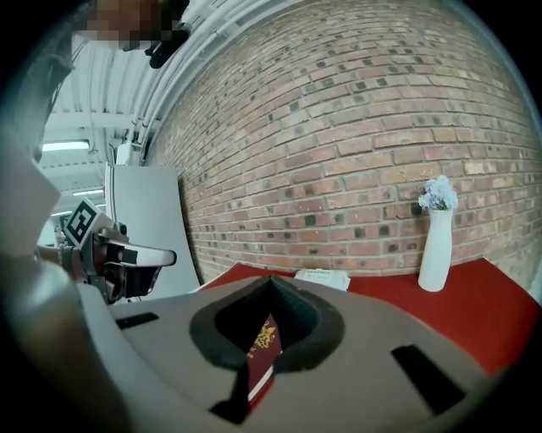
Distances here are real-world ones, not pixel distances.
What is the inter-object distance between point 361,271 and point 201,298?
52.7cm

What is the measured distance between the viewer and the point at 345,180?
0.389 m

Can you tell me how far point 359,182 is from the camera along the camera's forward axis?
1.204ft

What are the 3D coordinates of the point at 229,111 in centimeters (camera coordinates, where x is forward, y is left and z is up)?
(60.6, 24.4, 60.1)

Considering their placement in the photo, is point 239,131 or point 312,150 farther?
point 239,131

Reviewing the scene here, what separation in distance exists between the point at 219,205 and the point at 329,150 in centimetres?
64.1

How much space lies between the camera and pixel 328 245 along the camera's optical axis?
45.1 centimetres

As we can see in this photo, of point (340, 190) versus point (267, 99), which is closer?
point (340, 190)

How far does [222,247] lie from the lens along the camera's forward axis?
0.789 m

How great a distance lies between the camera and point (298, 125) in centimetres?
43.7

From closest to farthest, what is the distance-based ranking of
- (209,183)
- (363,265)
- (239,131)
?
(363,265), (239,131), (209,183)

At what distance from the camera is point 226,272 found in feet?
2.006

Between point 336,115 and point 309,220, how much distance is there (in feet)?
1.327

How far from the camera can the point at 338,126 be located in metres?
0.367

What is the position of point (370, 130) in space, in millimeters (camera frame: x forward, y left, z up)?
(315, -330, 278)

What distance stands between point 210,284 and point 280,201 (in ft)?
1.613

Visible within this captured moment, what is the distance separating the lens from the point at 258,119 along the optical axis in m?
0.520

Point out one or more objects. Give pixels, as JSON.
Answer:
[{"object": "book", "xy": [261, 351]}]
